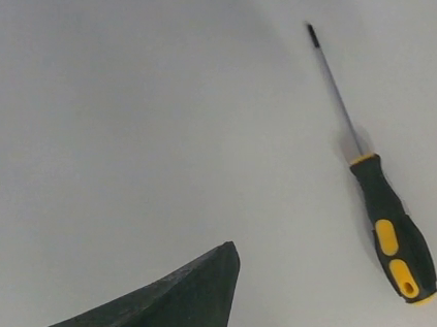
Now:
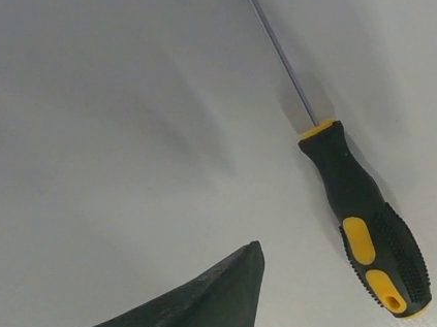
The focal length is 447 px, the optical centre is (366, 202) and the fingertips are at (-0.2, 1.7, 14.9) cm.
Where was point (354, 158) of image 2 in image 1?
[387, 180]
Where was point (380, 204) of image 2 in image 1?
[403, 215]
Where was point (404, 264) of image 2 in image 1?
[419, 259]
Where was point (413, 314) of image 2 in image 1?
[421, 300]
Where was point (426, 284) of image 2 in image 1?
[433, 279]
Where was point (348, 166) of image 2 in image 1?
[382, 185]
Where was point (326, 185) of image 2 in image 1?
[366, 196]
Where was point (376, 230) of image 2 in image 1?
[400, 230]
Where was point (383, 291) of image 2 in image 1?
[402, 277]
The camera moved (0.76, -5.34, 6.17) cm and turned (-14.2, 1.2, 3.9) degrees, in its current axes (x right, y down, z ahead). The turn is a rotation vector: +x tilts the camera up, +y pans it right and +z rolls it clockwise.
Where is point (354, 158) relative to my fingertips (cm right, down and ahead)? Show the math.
In image 1: (387, 180)
Lens distortion: small
With the camera's turn undone = (387, 180) rotated by (14.2, -1.2, -3.9) degrees = (373, 64)
Shift in y = 64 - 158 = -94 px
Pixels from centre = 64 - 202 = -138 px
Depth = (focal length × move down - pixels from centre × move ahead) / shift = (447 × (-5.34) - (-138) × 6.17) / (-94) = (-2386.98 - (-851.46)) / (-94) = -1535.52 / (-94) = 16.3 cm
Right of the camera = (x - centre x) × depth / focal length = (354 - 366) × 16.3 / 447 = -0.4 cm
Down from the camera = (y - centre y) × depth / focal length = (158 - 202) × 16.3 / 447 = -1.6 cm
From the fingertips = (right, down, depth) - fingertips = (-0.4, -1.6, 16.3) - (-0.2, 1.7, 14.9) = (-0.2, -3.3, 1.4) cm
Between the fingers? no
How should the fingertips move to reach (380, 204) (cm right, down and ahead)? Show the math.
In image 1: (403, 215)
Lens distortion: small
With the camera's turn undone = (403, 215) rotated by (14.2, -1.2, -3.9) degrees = (391, 100)
Shift in y = 100 - 204 = -104 px
Pixels from centre = 100 - 202 = -102 px
Depth = (focal length × move down - pixels from centre × move ahead) / shift = (447 × (-5.34) - (-102) × 6.17) / (-104) = (-2386.98 - (-629.34)) / (-104) = -1757.64 / (-104) = 16.9 cm
Right of the camera = (x - centre x) × depth / focal length = (380 - 366) × 16.9 / 447 = 0.5 cm
Down from the camera = (y - centre y) × depth / focal length = (204 - 202) × 16.9 / 447 = 0.1 cm
From the fingertips = (right, down, depth) - fingertips = (0.5, 0.1, 16.9) - (-0.2, 1.7, 14.9) = (0.7, -1.6, 2.0) cm
Between the fingers? no
